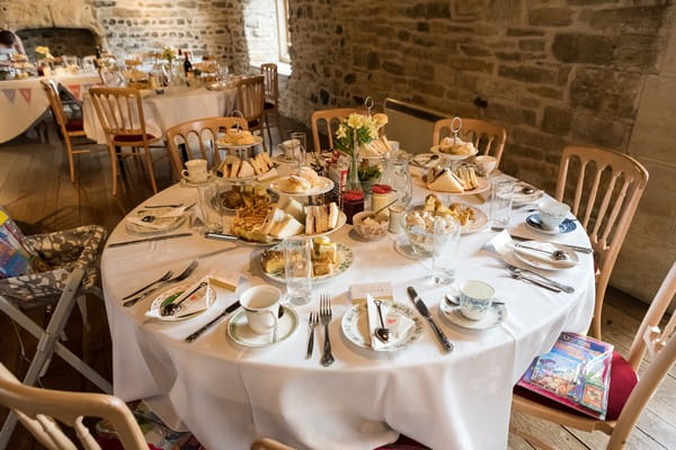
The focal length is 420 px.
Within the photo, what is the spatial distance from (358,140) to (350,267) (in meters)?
0.52

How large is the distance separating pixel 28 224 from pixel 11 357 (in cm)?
169

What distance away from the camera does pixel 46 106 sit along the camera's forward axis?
4457 millimetres

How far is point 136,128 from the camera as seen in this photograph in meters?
3.55

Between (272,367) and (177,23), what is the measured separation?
782cm

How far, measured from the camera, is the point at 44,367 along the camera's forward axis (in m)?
1.59

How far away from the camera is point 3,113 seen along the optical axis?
4484 millimetres

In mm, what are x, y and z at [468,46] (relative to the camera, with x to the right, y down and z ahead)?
(918, -1259, 2973)

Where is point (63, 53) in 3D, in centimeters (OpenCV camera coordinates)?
(-467, -293, 718)

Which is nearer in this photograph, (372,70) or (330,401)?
(330,401)

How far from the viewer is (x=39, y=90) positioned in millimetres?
4398

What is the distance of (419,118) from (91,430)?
2.89 metres

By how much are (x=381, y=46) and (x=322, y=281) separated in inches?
135

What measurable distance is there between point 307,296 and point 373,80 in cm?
357

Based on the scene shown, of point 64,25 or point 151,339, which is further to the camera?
point 64,25

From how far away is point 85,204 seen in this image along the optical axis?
11.8 ft

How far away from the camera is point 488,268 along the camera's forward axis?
1223 mm

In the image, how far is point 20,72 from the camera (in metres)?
4.61

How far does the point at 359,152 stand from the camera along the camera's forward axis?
5.41 feet

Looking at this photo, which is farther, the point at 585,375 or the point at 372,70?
the point at 372,70

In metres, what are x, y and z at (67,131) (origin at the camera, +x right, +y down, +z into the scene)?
(-2.56, -0.89, 3.99)

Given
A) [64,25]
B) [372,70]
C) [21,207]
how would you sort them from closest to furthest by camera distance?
1. [21,207]
2. [372,70]
3. [64,25]

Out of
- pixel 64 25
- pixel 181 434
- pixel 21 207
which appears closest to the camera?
pixel 181 434
